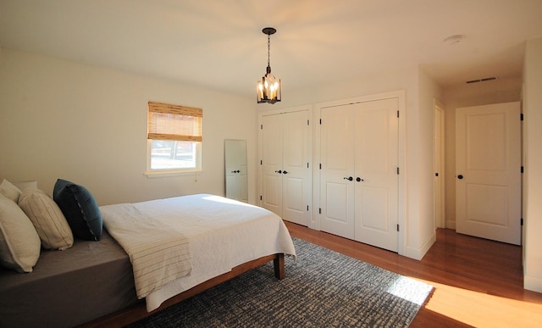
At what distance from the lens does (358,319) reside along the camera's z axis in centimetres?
188

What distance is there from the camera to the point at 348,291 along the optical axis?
2270mm

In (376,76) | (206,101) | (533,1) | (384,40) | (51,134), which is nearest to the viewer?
(533,1)

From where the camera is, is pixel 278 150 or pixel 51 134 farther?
pixel 278 150

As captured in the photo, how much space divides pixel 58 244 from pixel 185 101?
9.23ft

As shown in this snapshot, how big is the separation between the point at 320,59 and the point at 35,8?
101 inches

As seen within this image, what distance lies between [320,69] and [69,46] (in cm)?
281

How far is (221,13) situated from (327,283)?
2.57 metres

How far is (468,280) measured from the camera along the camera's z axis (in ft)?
8.22

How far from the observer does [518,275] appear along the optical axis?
259cm

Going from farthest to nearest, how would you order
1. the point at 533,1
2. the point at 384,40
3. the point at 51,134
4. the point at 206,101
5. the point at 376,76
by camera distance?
the point at 206,101
the point at 376,76
the point at 51,134
the point at 384,40
the point at 533,1

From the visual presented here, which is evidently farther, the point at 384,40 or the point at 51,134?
the point at 51,134

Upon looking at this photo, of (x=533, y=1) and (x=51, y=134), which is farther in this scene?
(x=51, y=134)

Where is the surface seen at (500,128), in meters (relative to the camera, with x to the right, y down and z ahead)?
(3.32, -0.51, 3.55)

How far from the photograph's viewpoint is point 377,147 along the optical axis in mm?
3355

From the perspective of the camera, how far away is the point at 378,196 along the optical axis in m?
3.36

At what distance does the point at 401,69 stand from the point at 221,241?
298 cm

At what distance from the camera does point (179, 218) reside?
229 cm

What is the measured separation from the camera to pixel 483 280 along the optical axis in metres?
2.51

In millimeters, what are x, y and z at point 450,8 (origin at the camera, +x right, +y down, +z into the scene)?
(1351, -1164, 1844)

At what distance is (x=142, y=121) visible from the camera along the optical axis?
11.5 ft

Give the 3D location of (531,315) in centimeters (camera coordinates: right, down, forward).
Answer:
(209, 122, 197)

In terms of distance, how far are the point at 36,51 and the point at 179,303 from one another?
303 cm
